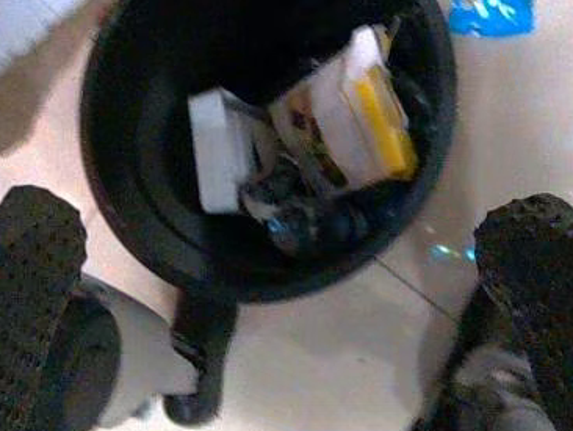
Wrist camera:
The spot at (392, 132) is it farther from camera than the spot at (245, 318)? no
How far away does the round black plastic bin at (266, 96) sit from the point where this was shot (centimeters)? about 59.3 centimeters
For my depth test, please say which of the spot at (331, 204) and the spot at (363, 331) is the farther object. the spot at (363, 331)
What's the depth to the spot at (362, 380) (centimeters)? about 60.9 centimeters
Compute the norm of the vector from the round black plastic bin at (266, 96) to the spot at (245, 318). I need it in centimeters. about 22.3 centimeters
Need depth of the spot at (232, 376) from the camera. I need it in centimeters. about 64.4 centimeters
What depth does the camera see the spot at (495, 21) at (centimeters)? about 56.9 centimeters
